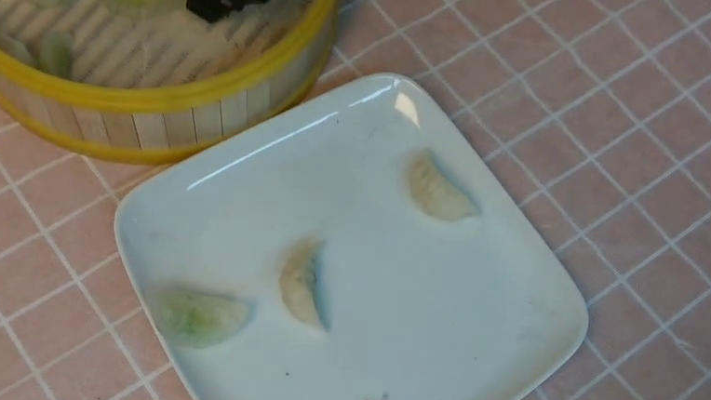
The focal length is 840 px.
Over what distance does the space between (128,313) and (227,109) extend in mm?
139

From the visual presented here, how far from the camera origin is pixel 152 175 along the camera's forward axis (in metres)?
0.546

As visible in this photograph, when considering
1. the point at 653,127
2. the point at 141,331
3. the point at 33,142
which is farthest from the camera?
the point at 653,127

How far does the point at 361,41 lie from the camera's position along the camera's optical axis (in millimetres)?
618

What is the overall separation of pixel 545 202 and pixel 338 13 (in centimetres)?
20.4

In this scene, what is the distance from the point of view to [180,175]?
52.4 cm

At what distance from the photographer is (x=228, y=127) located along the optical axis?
21.37 inches

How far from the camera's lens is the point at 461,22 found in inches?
25.07

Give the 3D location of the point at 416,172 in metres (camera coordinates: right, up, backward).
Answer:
(0.040, 0.018, -0.560)

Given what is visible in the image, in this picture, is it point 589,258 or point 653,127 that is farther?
point 653,127

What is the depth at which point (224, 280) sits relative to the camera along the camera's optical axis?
1.683 ft

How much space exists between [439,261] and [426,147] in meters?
0.084

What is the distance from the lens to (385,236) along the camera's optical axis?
54.2cm

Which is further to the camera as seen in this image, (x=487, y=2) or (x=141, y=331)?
(x=487, y=2)

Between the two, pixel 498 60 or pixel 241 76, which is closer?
pixel 241 76

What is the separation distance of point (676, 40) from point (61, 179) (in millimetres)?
458

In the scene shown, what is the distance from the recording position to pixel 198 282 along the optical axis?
20.06 inches

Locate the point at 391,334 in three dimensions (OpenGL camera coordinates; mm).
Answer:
(22, -83, -512)

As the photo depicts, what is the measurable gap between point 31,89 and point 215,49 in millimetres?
124

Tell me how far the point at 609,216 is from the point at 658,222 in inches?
1.35

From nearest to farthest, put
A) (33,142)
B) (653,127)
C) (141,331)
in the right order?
(141,331), (33,142), (653,127)

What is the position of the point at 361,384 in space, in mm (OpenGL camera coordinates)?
(4, -110, -495)

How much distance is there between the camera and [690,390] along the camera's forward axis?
0.524 meters
